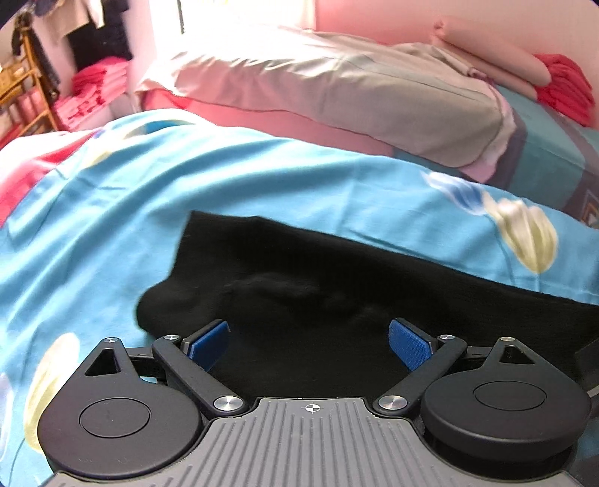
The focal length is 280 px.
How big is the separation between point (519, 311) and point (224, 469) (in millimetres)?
269

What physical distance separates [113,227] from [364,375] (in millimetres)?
284

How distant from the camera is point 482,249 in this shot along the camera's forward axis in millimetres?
247

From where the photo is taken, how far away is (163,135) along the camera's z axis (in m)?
0.34

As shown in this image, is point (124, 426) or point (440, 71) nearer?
point (124, 426)

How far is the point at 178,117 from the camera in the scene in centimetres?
38.9

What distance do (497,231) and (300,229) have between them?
0.713 feet

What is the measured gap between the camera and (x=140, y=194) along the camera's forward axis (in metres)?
0.26

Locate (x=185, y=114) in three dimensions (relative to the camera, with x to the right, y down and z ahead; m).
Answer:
(-0.215, -0.243, 0.405)

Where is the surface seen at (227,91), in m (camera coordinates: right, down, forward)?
(-0.231, -0.459, 0.667)

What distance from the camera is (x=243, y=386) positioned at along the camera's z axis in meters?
0.18

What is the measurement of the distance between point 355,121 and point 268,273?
583 millimetres

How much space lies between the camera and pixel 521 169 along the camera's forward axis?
1.947 feet

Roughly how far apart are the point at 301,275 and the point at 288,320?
0.123 feet

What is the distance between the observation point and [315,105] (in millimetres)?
652

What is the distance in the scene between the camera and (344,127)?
26.61 inches

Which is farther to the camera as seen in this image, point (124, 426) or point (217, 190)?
point (217, 190)

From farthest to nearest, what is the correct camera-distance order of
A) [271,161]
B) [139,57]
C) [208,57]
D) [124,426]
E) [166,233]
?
[139,57] > [208,57] > [271,161] > [166,233] > [124,426]

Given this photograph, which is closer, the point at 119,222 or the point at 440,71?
the point at 119,222

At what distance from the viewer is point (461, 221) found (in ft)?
0.87

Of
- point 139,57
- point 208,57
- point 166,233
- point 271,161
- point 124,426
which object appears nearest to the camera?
point 124,426

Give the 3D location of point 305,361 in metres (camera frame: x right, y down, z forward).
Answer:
(-0.003, 0.078, 0.193)

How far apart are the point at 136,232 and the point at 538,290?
16.66 inches
